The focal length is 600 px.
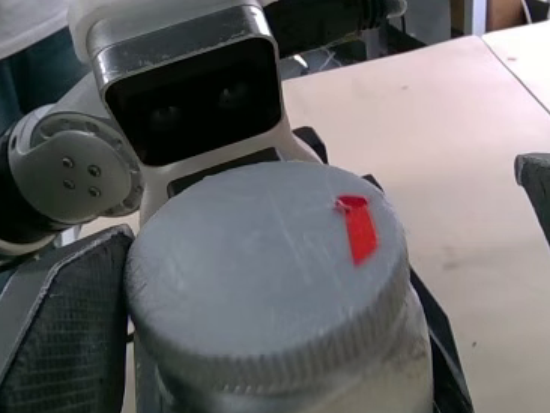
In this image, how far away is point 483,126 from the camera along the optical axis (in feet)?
1.573

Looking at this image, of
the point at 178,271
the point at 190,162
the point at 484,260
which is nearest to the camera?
the point at 178,271

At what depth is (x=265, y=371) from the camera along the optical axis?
8.3 cm

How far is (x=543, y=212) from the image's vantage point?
0.094 meters

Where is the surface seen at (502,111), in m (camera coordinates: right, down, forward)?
(0.190, -0.079, 0.491)

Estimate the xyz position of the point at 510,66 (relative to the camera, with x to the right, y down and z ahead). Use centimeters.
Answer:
(21.9, -13.1, 54.5)

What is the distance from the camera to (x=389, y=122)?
523 millimetres

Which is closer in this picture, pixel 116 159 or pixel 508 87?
pixel 116 159

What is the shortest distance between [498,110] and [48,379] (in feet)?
1.599

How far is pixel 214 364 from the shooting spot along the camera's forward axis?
3.25 inches

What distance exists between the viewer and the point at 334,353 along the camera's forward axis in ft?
0.282

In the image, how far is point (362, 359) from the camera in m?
0.083

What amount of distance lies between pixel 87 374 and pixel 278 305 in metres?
0.027

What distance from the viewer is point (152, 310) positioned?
0.087 m

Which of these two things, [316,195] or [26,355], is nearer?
[26,355]

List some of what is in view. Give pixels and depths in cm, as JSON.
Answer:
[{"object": "lid", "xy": [268, 269], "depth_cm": 8.8}]

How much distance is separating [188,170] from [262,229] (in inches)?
2.30
